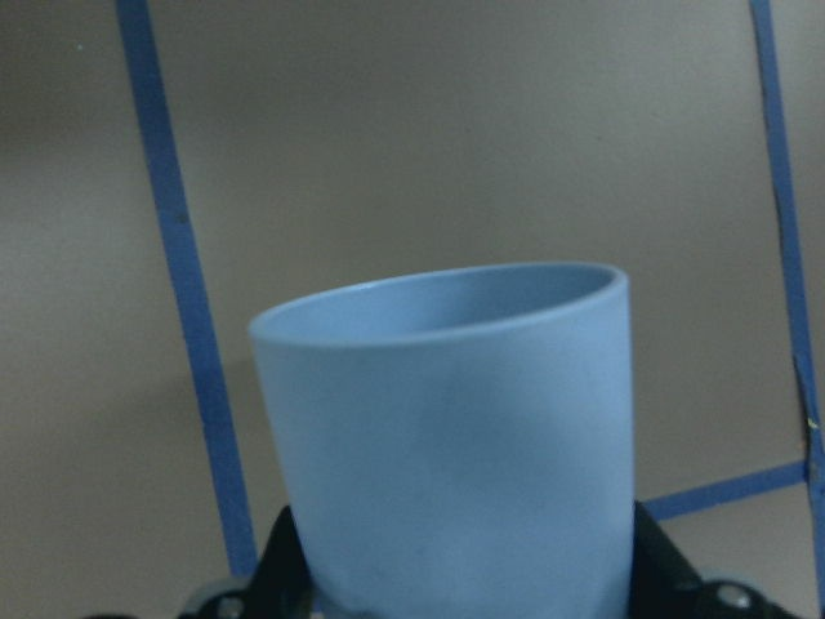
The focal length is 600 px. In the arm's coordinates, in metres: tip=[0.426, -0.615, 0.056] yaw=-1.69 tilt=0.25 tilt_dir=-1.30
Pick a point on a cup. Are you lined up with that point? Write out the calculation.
Cup: at (451, 406)
Spot straight below the gripper: (459, 527)
Offset right in the picture ≈ -0.018 m
Offset up in the picture ≈ 0.042 m
Picture right, in the arm's axes = (cos(yaw), sin(yaw)) = (cos(-1.69), sin(-1.69)) = (-0.119, -0.993)
Picture up, in the arm's axes = (-sin(yaw), cos(yaw)) = (0.993, -0.119)
Move = offset right × picture right + offset up × picture up = -0.018 × (-0.119, -0.993) + 0.042 × (0.993, -0.119) = (0.044, 0.013) m
New position = tip + move = (0.426, -0.615) + (0.044, 0.013) = (0.470, -0.602) m
Length of the move = √(0.044² + 0.013²) = 0.046 m
Lined up (within 0.02 m)? 0.046 ≥ 0.02, so no
